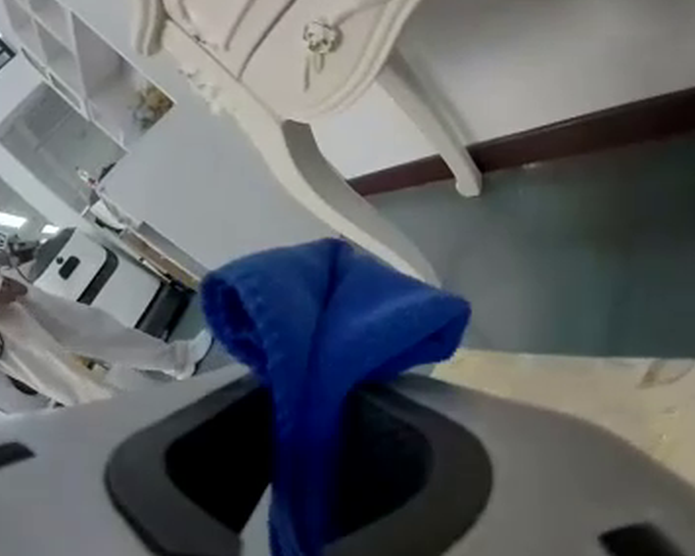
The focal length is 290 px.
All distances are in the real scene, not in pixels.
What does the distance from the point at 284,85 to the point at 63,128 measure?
471.9cm

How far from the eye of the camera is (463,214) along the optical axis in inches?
30.52

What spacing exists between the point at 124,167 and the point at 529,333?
104.3 centimetres

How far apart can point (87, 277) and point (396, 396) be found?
2286 mm

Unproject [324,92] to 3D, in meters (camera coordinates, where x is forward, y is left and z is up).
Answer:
(0.224, 0.017, 0.161)

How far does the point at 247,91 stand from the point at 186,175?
58.1 centimetres

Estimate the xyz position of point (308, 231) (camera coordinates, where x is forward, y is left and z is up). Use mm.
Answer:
(1042, 139, 164)

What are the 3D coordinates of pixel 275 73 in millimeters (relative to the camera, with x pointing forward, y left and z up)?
(222, 63, 187)

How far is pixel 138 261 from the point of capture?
1.784 m

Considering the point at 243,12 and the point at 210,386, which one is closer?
the point at 210,386

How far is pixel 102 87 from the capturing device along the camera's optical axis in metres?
0.968

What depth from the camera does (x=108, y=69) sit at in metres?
0.899

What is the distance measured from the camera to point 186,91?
69.9 cm

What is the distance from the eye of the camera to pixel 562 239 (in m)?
0.557

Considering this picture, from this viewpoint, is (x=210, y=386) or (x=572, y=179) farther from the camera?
(x=572, y=179)

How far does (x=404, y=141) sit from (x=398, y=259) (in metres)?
0.480

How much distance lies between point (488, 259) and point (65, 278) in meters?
2.322

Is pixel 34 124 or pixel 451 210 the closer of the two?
pixel 451 210

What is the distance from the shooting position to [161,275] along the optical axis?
6.134 feet

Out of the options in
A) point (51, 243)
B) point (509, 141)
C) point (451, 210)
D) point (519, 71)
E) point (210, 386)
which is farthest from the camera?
point (51, 243)

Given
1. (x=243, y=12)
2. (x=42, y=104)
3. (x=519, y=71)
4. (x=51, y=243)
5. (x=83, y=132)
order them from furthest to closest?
(x=83, y=132) > (x=42, y=104) > (x=51, y=243) > (x=519, y=71) > (x=243, y=12)

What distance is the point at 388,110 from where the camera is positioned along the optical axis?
29.06 inches

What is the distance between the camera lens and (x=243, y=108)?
318mm
